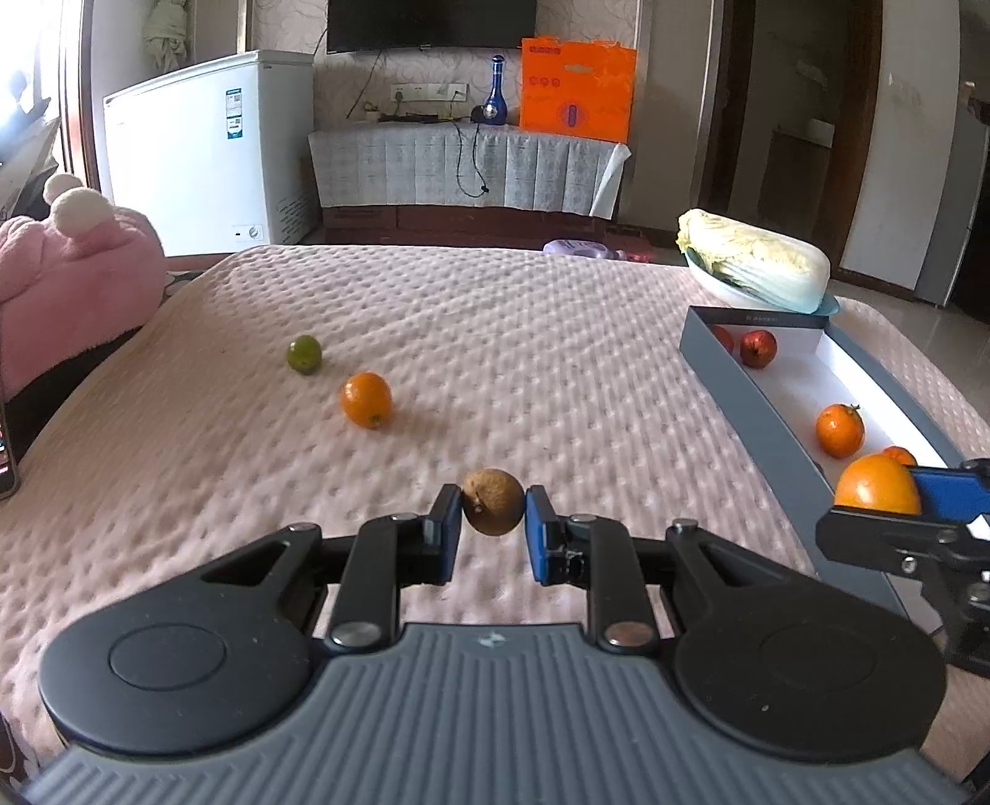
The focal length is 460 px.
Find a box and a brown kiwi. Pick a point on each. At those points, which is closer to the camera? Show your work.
Box: pixel (575, 85), depth ≈ 137.6 cm
Brown kiwi: pixel (493, 496), depth ≈ 14.8 cm
Depths: 14.8 < 137.6
Closer: brown kiwi
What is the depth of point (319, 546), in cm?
9.1
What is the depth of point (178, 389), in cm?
28.6
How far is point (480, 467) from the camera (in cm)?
25.6
